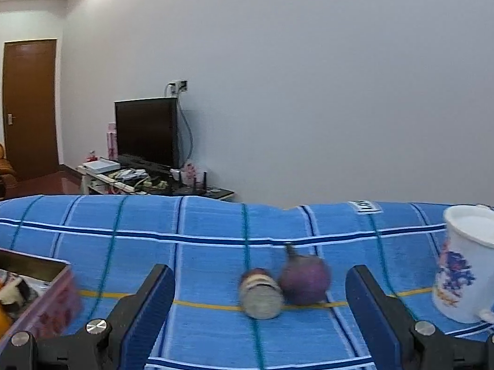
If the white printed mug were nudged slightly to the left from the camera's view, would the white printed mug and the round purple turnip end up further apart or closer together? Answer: closer together
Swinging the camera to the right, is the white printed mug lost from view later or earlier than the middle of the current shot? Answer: later
